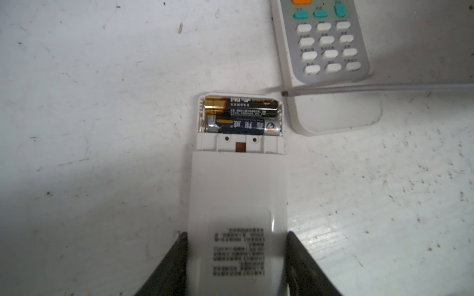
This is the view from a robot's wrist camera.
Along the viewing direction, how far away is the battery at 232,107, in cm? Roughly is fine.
10 cm

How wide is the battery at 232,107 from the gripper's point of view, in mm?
12 mm

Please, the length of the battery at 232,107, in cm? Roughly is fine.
5 cm

